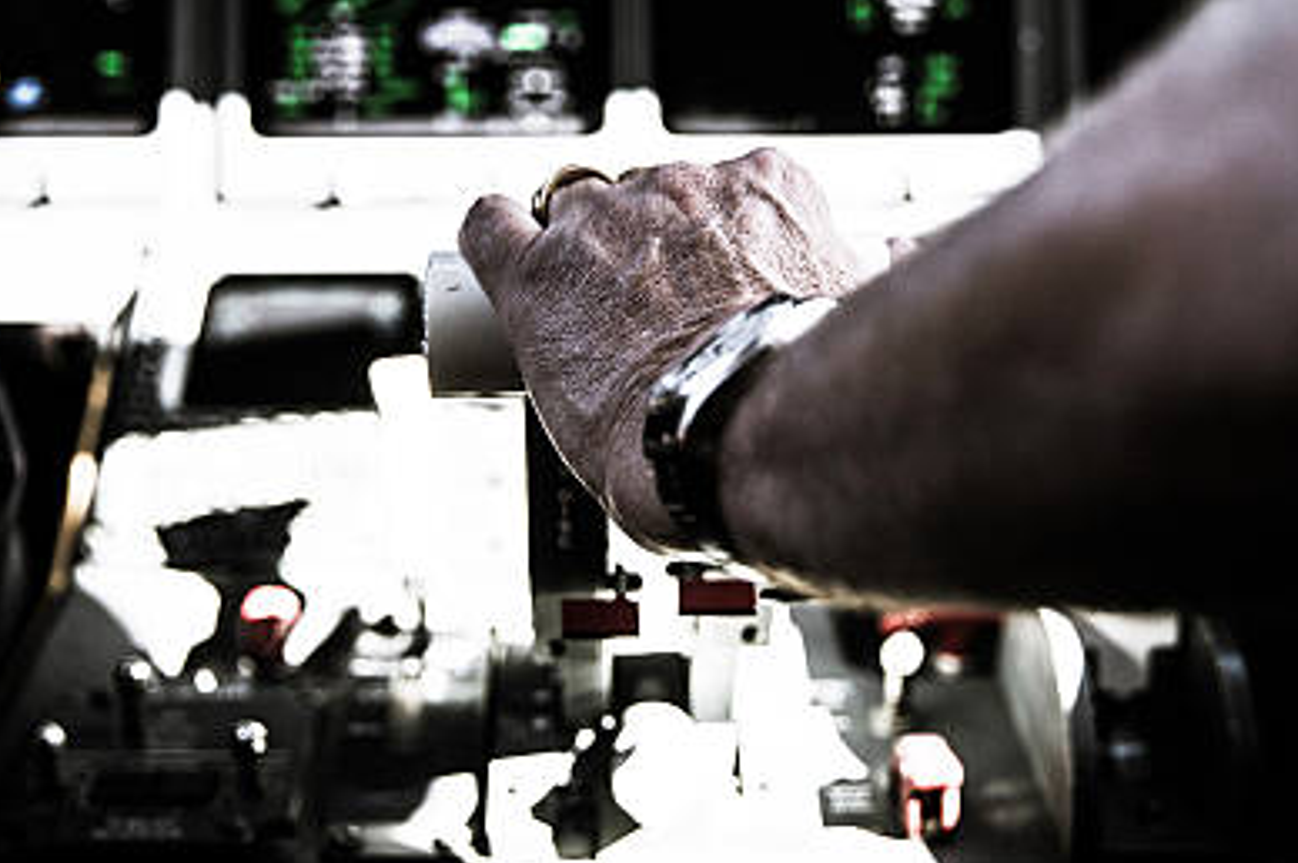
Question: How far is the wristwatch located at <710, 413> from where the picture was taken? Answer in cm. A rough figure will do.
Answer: approximately 73cm

